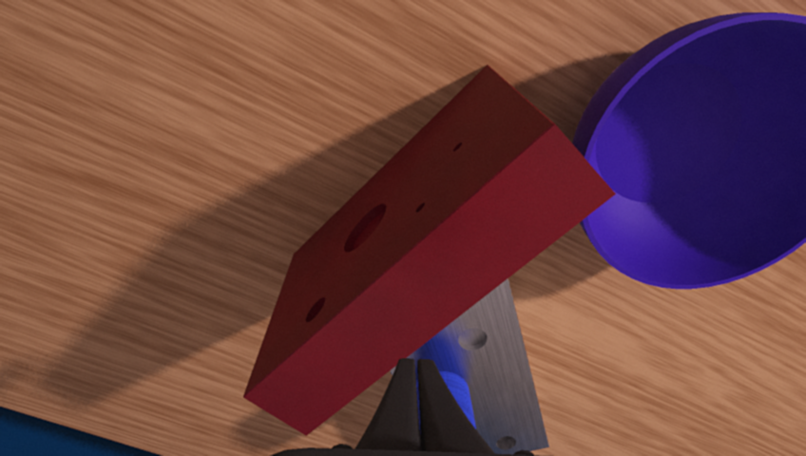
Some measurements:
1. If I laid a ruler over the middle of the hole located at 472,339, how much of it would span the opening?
0.02 meters
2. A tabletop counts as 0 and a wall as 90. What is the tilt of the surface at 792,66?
59 degrees
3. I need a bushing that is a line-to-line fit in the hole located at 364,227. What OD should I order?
0.03 meters
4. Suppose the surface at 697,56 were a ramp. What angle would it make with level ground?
40 degrees
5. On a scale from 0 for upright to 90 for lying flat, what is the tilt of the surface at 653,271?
5 degrees
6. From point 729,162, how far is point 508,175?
0.21 meters
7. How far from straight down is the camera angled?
27 degrees
